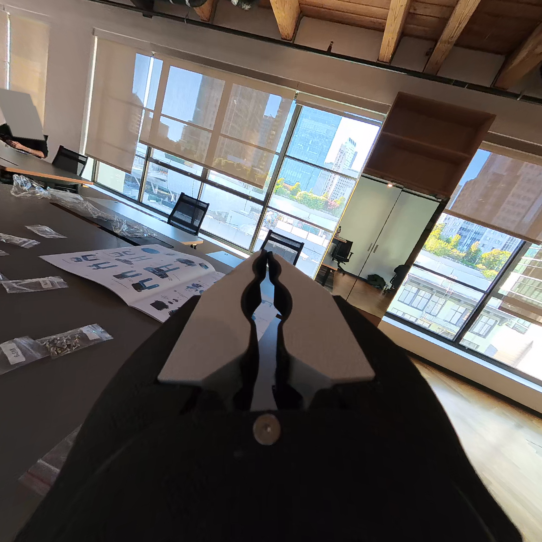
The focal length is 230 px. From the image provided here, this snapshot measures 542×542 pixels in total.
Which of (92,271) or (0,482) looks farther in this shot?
(92,271)

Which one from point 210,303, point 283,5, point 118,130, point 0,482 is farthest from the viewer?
point 118,130

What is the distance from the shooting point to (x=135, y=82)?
379.1 centimetres

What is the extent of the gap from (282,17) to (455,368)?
15.642 ft

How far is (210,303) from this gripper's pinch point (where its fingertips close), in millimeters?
71

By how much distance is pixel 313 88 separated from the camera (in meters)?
2.938

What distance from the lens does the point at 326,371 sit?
0.217ft

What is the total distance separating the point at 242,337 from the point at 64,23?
258.52 inches

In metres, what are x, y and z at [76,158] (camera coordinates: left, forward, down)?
(2.391, 2.797, -1.387)

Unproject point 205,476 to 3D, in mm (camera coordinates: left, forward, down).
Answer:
(12, 43, 39)

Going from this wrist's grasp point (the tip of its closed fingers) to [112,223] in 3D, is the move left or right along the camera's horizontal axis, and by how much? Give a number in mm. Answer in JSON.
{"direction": "left", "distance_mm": 473}

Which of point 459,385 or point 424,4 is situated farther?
point 459,385

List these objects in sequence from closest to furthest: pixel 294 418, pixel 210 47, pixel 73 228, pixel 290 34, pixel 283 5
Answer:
pixel 294 418
pixel 73 228
pixel 283 5
pixel 290 34
pixel 210 47

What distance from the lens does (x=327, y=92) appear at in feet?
9.511

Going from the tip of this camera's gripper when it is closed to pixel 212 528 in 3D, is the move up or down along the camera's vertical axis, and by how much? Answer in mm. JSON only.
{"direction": "down", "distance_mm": 56}

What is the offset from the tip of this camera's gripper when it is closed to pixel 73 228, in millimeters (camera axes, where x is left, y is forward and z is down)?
(489, 411, -92)

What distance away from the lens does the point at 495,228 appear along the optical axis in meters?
2.764

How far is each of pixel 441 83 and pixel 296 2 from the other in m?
1.881

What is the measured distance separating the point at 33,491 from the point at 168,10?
5171mm

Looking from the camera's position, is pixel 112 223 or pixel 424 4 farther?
pixel 424 4

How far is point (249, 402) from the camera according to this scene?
0.916 feet

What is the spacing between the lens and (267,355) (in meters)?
0.377

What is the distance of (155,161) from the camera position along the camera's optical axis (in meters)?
4.152

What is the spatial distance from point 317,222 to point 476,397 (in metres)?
3.012

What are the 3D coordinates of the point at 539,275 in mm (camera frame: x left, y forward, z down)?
(-3344, 2837, 51)

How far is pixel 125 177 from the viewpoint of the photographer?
4.394m

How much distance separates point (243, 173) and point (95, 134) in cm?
297.2
